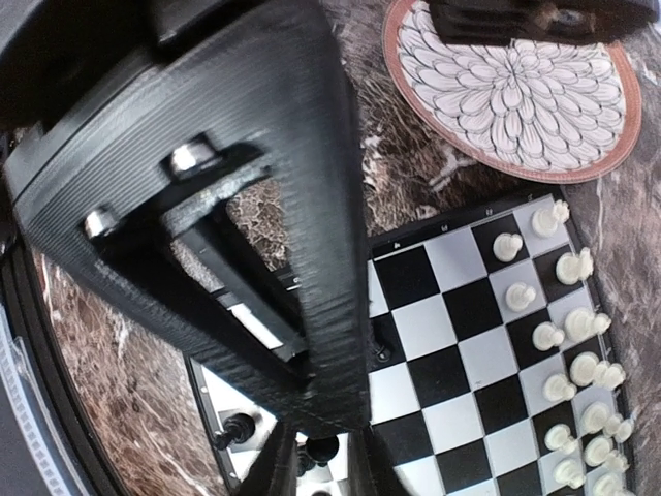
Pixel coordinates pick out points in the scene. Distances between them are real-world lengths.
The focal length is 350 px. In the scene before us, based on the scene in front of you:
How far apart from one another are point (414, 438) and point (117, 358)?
9.23 inches

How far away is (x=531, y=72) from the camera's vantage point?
0.22 m

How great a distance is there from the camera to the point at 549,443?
0.542ft

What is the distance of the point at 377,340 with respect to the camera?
203mm

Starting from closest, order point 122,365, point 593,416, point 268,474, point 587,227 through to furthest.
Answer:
point 268,474, point 593,416, point 587,227, point 122,365

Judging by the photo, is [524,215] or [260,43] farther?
[524,215]

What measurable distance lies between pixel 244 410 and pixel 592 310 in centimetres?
23.5

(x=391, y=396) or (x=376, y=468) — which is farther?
(x=391, y=396)

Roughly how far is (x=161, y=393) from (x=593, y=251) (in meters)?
0.34

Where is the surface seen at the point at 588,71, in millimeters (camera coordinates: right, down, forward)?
(220, -145, 208)

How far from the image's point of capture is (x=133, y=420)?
0.781 feet

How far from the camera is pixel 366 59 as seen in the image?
0.849 ft

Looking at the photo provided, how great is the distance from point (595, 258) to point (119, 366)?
375mm

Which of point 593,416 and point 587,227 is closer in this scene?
point 593,416

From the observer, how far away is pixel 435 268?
0.672ft

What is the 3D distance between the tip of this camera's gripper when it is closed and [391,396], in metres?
0.12

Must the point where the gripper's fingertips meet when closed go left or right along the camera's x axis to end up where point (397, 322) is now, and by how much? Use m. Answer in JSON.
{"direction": "right", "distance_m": 0.045}

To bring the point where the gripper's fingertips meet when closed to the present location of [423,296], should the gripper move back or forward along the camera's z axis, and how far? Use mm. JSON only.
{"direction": "forward", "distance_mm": 109}

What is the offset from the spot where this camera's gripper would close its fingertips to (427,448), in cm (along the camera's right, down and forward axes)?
(6.4, 6.9, 9.1)

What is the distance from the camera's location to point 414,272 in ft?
0.68

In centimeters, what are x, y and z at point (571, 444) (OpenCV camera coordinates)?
(16.2, 12.7, 16.5)

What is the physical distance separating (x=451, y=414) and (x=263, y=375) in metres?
0.17

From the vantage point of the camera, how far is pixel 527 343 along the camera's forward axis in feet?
0.61

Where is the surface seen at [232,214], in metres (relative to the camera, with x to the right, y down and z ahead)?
(-0.064, -0.025, 0.254)

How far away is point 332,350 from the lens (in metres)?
0.06

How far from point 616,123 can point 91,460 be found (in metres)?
0.52

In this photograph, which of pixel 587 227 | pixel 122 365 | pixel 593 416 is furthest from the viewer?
pixel 122 365
